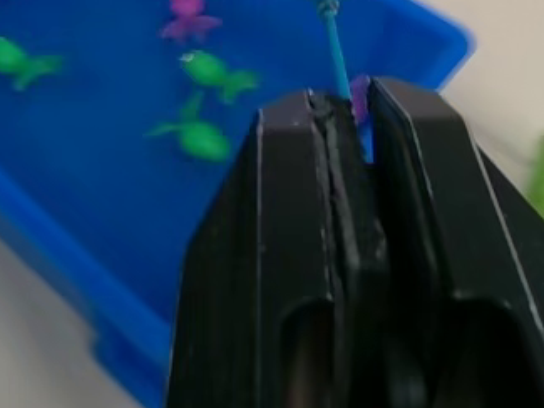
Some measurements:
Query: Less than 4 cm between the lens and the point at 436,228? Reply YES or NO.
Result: NO.
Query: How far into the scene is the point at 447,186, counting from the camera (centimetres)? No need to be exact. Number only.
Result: 7
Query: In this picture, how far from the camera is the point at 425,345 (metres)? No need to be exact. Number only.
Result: 0.06
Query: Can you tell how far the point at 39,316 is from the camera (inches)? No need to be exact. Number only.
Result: 11
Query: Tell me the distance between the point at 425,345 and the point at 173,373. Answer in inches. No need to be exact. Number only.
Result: 1
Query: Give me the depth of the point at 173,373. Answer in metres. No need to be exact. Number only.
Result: 0.06
